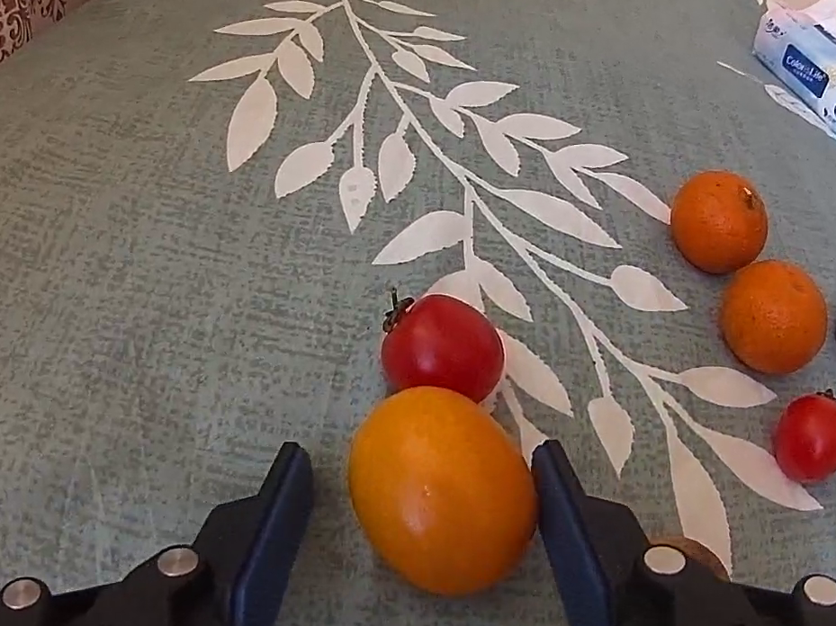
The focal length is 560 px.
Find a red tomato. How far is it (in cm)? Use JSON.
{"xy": [443, 346], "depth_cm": 12.7}
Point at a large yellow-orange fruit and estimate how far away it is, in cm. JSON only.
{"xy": [438, 493], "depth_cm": 9.6}
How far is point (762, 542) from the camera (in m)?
0.13
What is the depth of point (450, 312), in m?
0.13
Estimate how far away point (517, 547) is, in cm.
10.0
